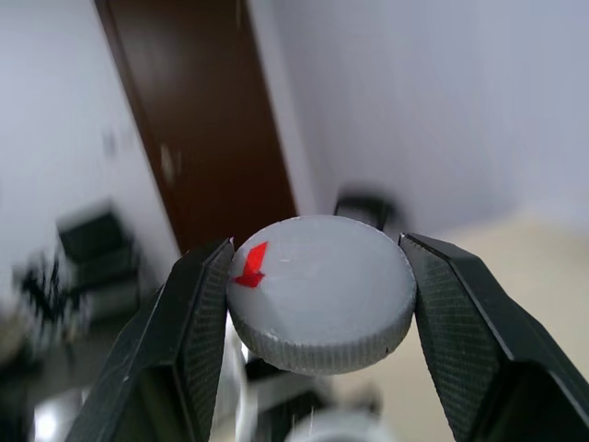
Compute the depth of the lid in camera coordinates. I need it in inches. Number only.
3.4
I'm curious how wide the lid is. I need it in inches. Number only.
1.8
